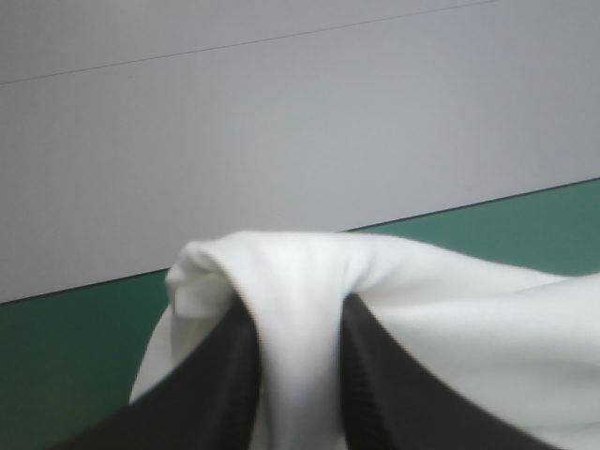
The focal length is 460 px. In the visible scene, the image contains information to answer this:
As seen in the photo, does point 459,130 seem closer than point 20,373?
No

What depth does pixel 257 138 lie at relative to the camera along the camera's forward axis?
38.7 cm

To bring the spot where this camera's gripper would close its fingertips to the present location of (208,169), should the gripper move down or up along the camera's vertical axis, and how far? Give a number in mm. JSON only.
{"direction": "up", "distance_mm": 57}

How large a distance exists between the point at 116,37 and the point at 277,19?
0.17 meters

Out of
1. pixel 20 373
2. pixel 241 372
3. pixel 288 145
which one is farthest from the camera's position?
pixel 288 145

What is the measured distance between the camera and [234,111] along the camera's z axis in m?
0.41

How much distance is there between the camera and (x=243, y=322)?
0.10 meters

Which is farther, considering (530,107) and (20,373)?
(530,107)

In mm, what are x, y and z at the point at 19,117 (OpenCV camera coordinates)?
(-246, -75, 416)

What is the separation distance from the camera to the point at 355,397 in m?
0.09

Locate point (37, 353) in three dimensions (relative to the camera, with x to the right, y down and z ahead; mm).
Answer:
(-150, 88, 272)

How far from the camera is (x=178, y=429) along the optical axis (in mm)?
62

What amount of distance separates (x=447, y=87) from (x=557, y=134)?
0.322 ft

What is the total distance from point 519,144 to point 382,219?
0.444 feet

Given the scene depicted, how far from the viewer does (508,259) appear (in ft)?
0.98

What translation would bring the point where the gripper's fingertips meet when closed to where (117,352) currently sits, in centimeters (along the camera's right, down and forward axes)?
(-10.5, 5.5, 15.0)

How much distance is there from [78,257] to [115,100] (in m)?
0.17

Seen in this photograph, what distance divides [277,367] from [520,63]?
1.401 feet

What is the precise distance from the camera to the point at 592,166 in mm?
348

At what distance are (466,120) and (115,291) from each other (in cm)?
29.9

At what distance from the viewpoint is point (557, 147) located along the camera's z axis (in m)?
0.36

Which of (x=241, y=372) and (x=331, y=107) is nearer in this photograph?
(x=241, y=372)

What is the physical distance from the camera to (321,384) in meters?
0.10

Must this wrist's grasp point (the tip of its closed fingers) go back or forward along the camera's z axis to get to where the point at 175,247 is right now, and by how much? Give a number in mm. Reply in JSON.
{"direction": "forward", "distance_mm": 198}

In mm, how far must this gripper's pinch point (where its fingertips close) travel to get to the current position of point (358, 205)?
220

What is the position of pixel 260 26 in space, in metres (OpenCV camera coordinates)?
(-0.038, -0.185, 0.490)

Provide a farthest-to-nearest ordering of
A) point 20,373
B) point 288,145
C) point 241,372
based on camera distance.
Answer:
point 288,145
point 20,373
point 241,372
